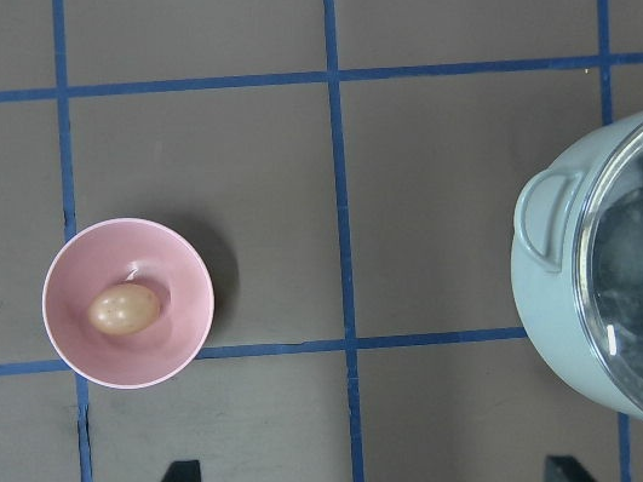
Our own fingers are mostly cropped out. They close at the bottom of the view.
sideways move to the egg located at 125,308	17.9 cm to the left
approach-axis distance from the fingertips to the egg located at 125,308	30.8 cm
